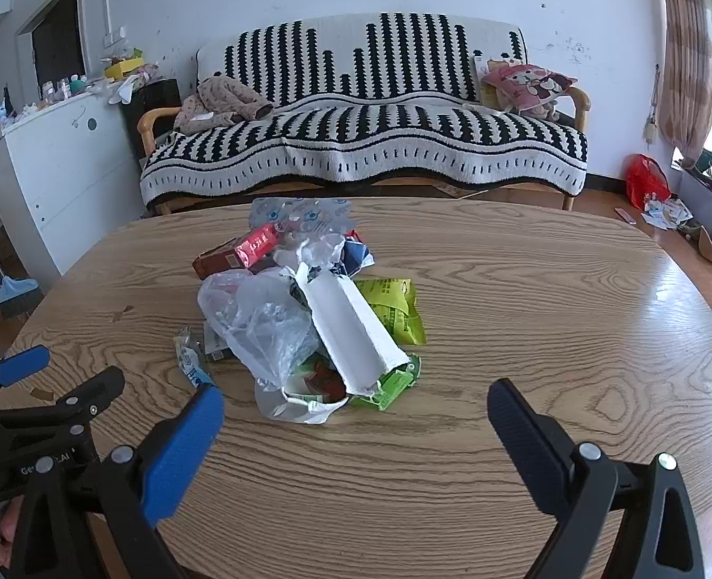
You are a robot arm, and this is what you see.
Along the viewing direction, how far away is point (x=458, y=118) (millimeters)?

889 mm.

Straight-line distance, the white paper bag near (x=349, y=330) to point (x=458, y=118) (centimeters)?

Close to 93.6 cm.

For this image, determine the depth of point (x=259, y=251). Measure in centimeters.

About 28.8 cm.

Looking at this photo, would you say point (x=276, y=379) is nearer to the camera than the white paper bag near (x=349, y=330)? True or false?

True.

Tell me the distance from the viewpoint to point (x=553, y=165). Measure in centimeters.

Somewhere near 87.0 cm.

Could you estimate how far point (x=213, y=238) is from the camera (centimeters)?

Roughly 47.6 cm.

